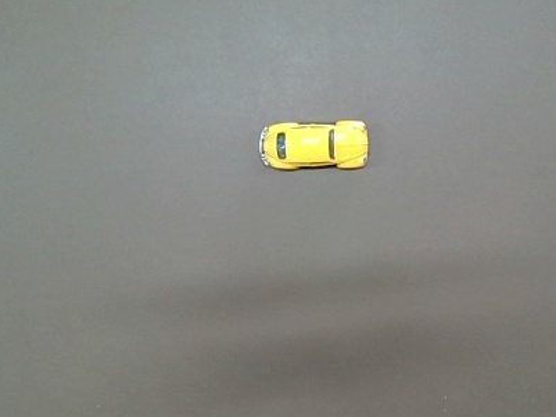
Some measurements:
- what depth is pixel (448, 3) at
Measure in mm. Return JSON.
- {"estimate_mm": 540}
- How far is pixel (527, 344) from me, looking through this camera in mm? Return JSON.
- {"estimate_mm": 571}
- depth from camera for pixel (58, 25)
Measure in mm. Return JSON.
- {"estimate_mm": 569}
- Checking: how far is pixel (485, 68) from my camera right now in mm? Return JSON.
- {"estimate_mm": 544}
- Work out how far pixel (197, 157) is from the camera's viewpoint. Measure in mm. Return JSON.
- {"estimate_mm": 575}
